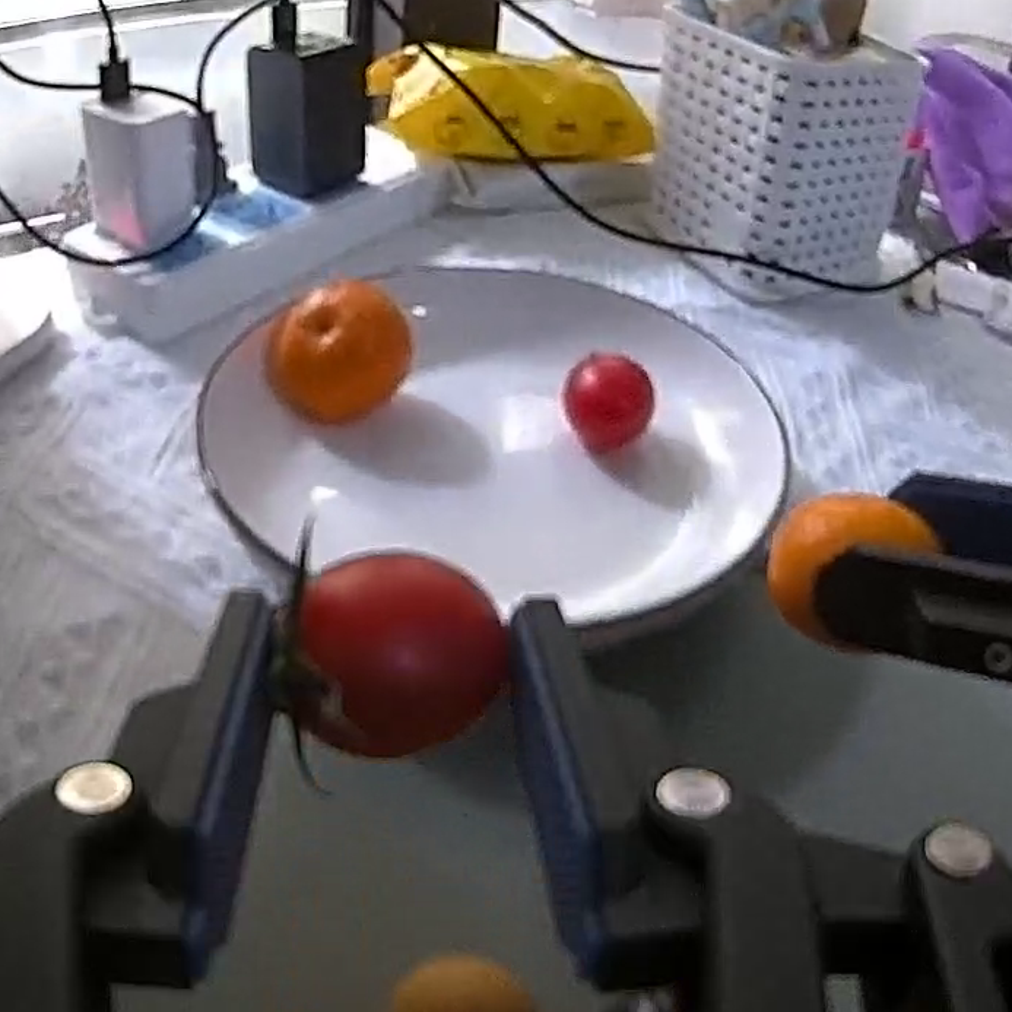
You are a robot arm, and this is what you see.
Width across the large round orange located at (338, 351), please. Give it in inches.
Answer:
2in
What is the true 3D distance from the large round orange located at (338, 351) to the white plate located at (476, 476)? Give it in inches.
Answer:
2in
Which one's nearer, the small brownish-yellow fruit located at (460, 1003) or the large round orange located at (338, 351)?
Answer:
the small brownish-yellow fruit
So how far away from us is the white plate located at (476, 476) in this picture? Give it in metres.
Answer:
0.28m
